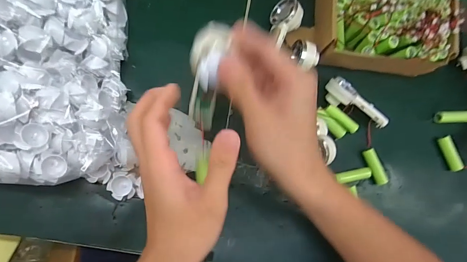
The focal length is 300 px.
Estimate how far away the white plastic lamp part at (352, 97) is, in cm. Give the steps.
Edge pixels: (329, 80), (385, 127)
Physical size ≈ 9.7 cm
Size in the image = √((385 − 329)² + (127 − 80)²) = 73 px
Distance = focal length × physical size / size in the image = 300 × 9.7 / 73 = 39.9 cm
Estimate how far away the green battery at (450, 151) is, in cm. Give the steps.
Edge pixels: (442, 136), (458, 171)
Physical size ≈ 5.4 cm
Size in the image = √((458 − 442)² + (171 − 136)²) = 38 px
Distance = focal length × physical size / size in the image = 300 × 5.4 / 38 = 42.6 cm
